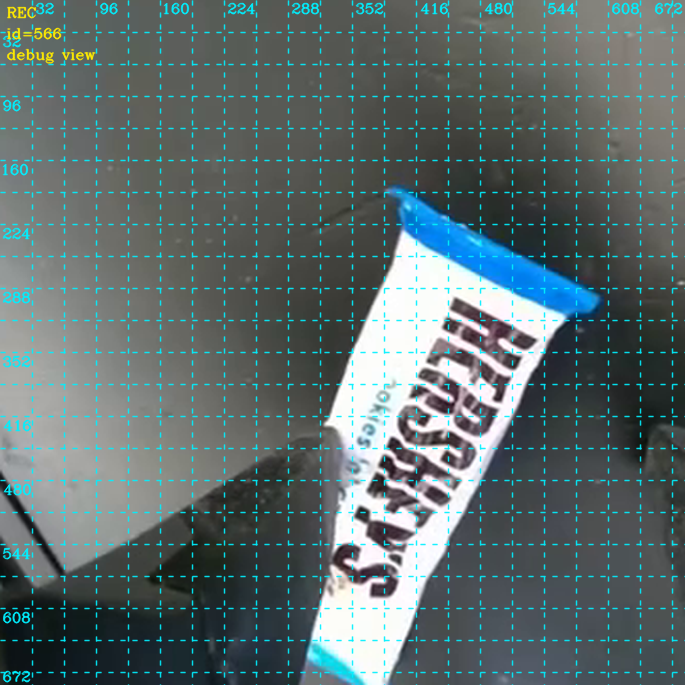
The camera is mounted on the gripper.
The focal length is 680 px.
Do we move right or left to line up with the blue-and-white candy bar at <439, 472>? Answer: left
